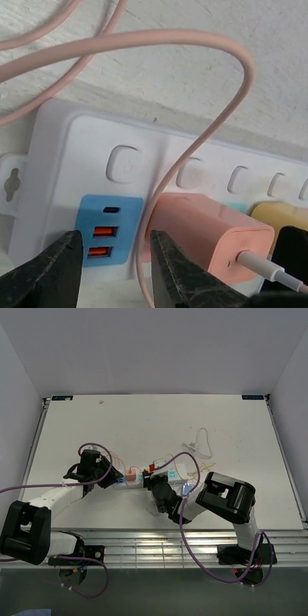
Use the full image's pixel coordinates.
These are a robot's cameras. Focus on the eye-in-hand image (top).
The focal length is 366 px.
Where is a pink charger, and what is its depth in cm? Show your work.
Pixel: (209, 240)
Edges: (152, 210), (242, 251)
Apparent size = √((242 − 152)² + (251 − 210)²) = 99 px
Actual size ≈ 4.3 cm
Depth = focal length × actual size ÷ apparent size = 366 × 4.3 ÷ 99 = 15.9 cm
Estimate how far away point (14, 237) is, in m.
0.161
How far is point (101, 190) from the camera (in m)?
0.148
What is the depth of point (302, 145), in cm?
29.0
